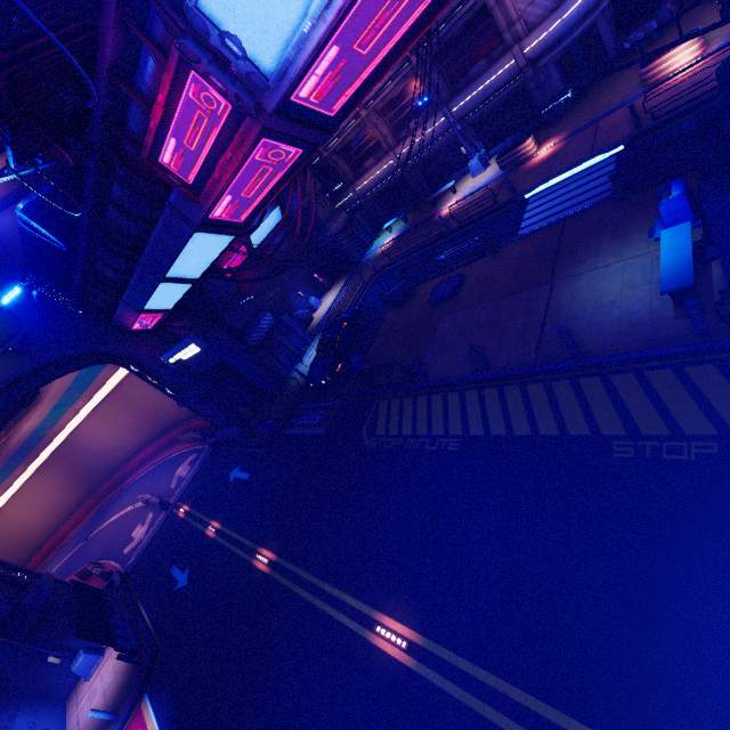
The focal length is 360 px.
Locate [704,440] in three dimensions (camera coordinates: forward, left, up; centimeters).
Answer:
(720, -669, -150)

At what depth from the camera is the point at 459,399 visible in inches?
501

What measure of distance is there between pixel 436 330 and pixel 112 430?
125 feet

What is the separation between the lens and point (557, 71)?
68.8 feet

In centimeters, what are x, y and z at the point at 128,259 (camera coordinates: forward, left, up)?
(1508, 978, 436)

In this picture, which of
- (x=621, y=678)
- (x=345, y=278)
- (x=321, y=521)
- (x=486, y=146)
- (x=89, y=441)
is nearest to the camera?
(x=621, y=678)

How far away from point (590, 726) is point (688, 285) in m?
8.96

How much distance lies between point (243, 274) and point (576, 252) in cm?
2371

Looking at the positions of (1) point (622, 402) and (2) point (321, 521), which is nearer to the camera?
(1) point (622, 402)

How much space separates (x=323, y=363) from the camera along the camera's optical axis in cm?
2014

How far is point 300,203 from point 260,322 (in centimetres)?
1668

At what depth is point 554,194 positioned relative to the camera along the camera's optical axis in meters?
17.0

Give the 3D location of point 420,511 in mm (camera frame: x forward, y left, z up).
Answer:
(10844, -1644, -4354)

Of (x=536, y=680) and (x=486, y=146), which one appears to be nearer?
(x=536, y=680)

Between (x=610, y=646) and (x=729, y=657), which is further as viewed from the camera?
(x=610, y=646)

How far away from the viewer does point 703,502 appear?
21.8 feet

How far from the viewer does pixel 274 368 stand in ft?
83.0

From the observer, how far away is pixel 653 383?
28.1ft

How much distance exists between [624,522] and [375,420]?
947 cm

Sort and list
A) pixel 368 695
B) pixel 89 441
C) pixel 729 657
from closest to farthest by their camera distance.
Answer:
pixel 729 657, pixel 368 695, pixel 89 441

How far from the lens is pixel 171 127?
784cm

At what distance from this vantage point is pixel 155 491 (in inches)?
1241

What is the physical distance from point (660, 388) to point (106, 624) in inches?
951
